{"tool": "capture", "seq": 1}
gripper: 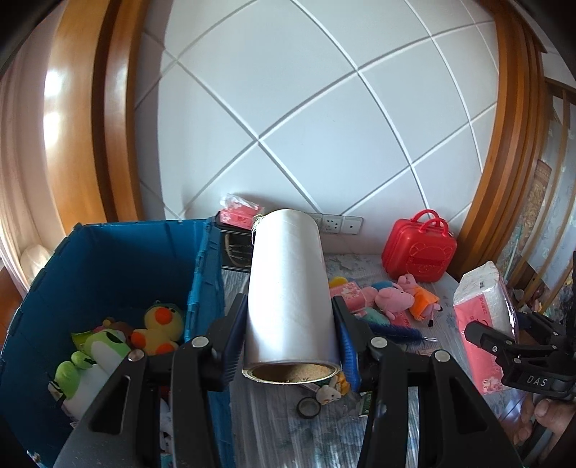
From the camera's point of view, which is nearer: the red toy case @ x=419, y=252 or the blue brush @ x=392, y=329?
blue brush
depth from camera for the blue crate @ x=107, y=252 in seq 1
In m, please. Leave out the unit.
0.450
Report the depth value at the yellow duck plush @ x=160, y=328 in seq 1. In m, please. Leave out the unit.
0.452
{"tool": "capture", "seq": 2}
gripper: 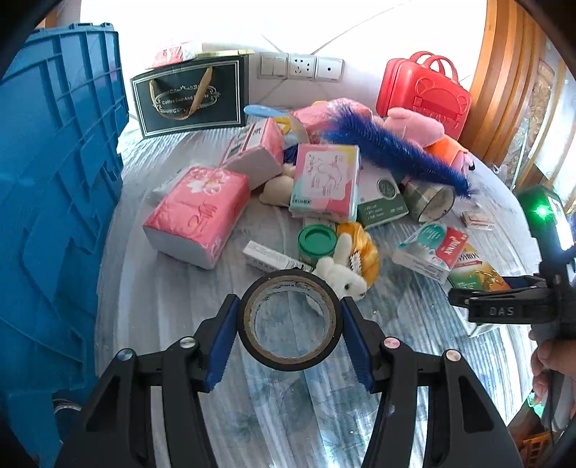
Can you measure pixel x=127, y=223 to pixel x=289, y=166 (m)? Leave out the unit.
0.253
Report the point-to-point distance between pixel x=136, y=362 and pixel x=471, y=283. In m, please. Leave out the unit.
0.304
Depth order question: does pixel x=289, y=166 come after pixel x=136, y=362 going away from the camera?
yes
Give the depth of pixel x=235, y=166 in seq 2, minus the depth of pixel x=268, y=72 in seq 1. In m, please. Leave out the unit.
-0.271
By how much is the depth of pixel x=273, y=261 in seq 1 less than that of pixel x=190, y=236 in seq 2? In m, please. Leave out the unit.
0.084
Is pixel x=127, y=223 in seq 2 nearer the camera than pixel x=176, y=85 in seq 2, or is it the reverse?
pixel x=127, y=223 in seq 2
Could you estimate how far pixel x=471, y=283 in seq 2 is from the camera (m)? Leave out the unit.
0.191
